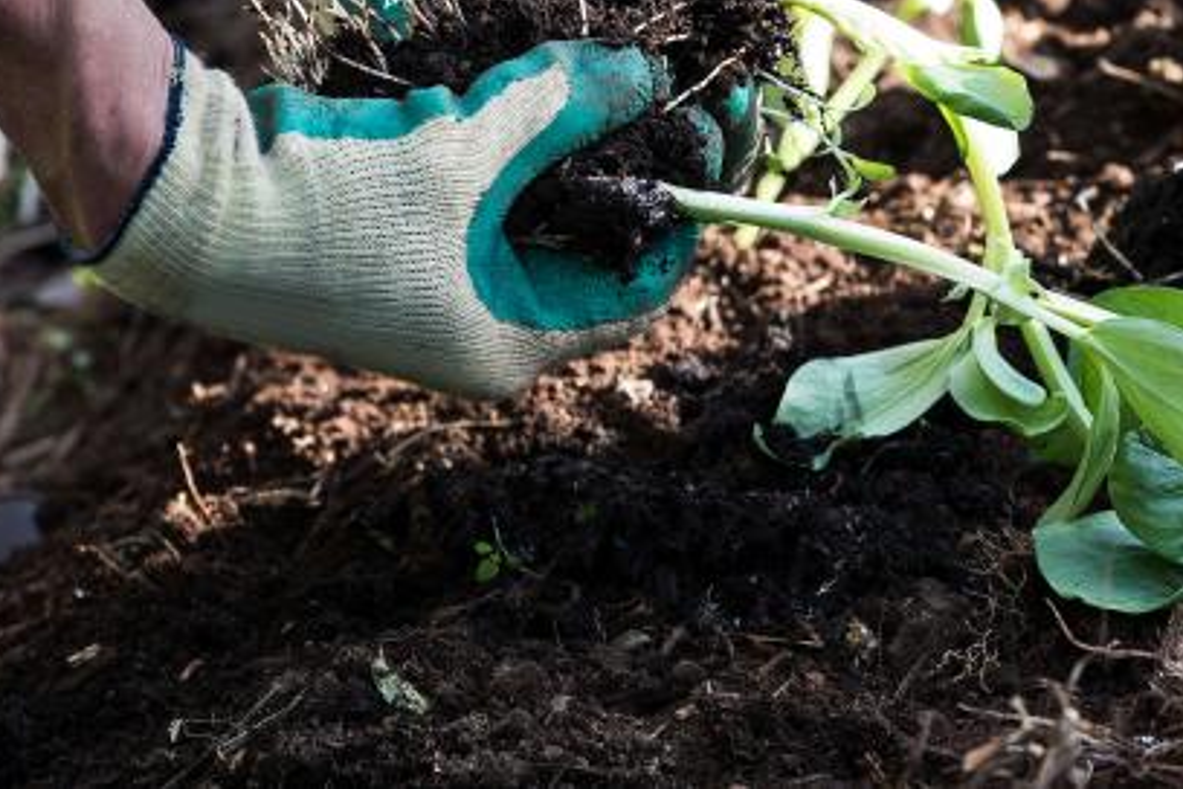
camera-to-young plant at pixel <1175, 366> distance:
91.1 centimeters.
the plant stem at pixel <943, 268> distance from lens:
96.7 centimeters.
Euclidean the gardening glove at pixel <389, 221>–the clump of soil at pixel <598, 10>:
9.4 centimeters.
